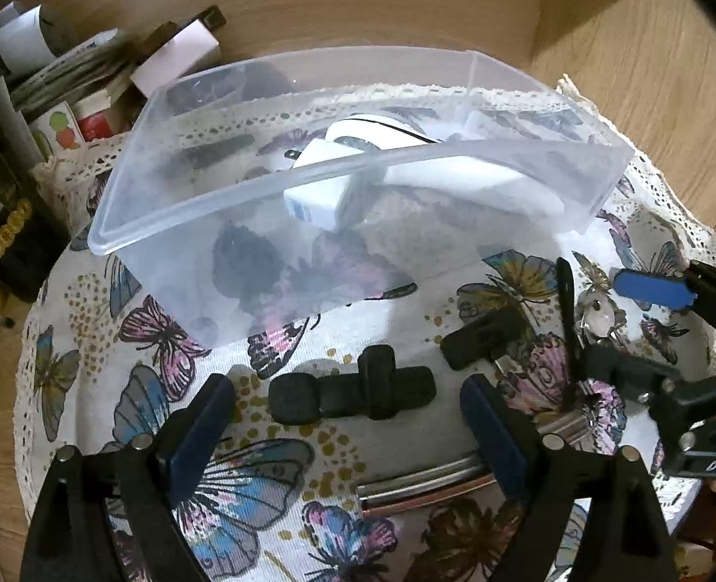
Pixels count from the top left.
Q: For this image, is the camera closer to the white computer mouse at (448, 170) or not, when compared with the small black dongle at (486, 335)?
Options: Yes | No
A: Yes
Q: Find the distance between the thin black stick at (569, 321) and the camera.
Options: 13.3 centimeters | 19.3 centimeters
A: 13.3 centimeters
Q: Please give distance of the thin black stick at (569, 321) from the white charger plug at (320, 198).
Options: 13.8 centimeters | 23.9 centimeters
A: 13.8 centimeters
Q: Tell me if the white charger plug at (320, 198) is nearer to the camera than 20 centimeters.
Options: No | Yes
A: Yes
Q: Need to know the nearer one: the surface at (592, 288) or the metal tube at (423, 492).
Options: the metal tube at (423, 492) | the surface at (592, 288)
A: the metal tube at (423, 492)
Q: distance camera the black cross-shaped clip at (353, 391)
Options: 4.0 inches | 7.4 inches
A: 4.0 inches
